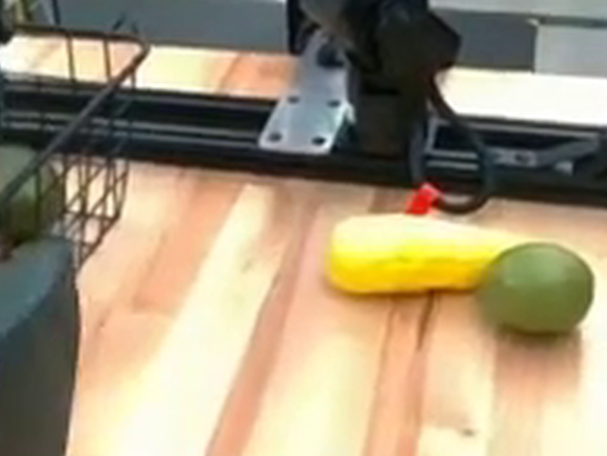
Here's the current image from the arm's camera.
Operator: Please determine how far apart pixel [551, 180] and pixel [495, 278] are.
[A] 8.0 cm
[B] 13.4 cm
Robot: [B] 13.4 cm
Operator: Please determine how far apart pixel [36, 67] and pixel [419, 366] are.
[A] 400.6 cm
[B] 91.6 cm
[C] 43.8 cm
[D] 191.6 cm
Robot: [C] 43.8 cm
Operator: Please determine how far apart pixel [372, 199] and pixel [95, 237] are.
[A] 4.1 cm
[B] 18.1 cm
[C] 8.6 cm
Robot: [B] 18.1 cm
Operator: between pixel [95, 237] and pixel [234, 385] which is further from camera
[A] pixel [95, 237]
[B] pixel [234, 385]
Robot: [A] pixel [95, 237]
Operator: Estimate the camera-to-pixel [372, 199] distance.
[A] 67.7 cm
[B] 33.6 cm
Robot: [A] 67.7 cm
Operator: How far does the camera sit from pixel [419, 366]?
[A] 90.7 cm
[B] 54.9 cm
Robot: [B] 54.9 cm
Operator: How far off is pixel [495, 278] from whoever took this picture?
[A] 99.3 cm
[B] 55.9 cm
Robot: [B] 55.9 cm
